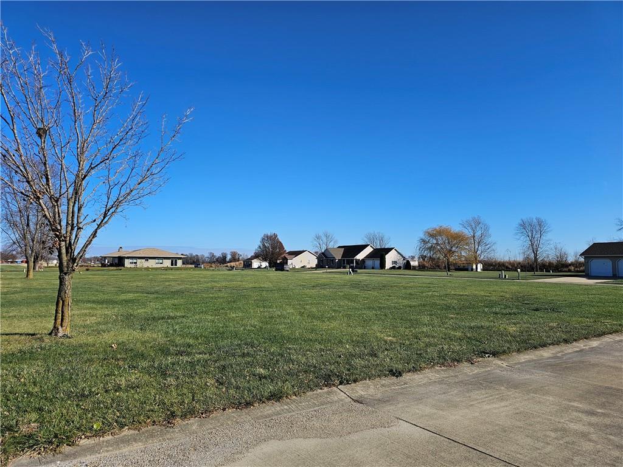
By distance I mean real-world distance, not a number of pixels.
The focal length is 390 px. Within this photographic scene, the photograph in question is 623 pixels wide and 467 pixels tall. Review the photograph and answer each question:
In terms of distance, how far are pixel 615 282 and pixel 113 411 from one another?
39356 millimetres

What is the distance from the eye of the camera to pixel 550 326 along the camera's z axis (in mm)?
9414

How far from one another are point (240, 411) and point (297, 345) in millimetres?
3120

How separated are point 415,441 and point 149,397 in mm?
2895

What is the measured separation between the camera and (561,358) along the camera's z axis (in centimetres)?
661

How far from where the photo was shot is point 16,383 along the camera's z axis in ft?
16.3

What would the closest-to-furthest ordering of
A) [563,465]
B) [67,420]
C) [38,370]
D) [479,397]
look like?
1. [563,465]
2. [67,420]
3. [479,397]
4. [38,370]

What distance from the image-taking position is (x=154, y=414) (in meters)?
3.99

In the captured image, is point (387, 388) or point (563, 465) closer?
point (563, 465)

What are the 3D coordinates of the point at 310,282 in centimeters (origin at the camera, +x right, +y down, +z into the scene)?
(-7, 381, 3062)

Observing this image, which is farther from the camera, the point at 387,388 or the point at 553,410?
the point at 387,388

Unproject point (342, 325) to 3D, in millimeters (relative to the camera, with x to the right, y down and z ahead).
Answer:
(767, 2287, 9820)

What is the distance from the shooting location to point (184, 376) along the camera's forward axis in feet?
17.3

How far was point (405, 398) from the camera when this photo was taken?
4.64 m

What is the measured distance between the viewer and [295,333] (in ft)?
28.1

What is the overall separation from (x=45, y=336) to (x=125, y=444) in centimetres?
594

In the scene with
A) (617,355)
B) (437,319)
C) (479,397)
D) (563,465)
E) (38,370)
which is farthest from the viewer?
(437,319)

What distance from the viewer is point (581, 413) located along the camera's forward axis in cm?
414

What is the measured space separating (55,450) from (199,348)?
12.2 ft

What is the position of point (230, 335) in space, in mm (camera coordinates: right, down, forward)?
(-1696, 2157, 8273)

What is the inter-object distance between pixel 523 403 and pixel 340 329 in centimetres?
500

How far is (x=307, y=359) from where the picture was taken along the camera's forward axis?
620 centimetres
